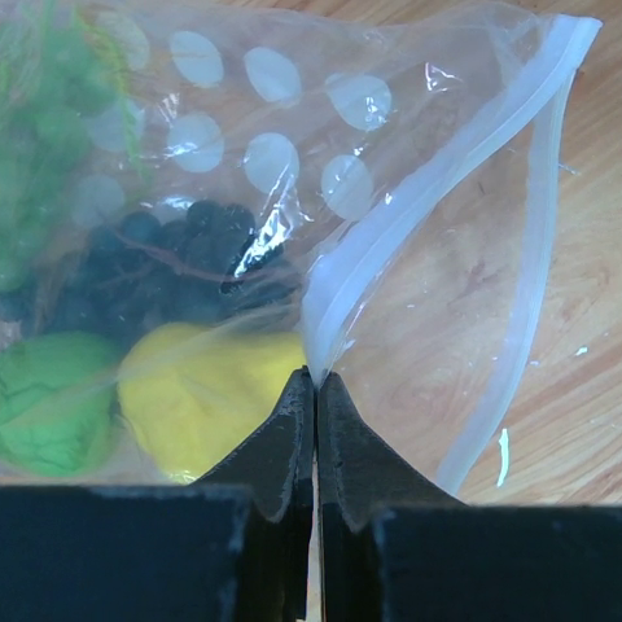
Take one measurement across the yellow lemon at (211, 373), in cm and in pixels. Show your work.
Real span ~ 6.8 cm
Edge pixels: (136, 439), (257, 333)
Apparent span = sqrt((257 - 136)**2 + (439 - 333)**2) = 161 px
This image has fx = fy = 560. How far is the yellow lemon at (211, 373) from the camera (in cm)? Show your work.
Distance = focal length * real span / apparent span = 560 * 6.8 / 161 = 23.7 cm
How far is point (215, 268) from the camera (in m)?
0.275
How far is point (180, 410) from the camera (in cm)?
22.9
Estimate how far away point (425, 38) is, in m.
0.271
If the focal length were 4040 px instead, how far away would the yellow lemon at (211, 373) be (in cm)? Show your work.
Distance = focal length * real span / apparent span = 4040 * 6.8 / 161 = 170.6 cm
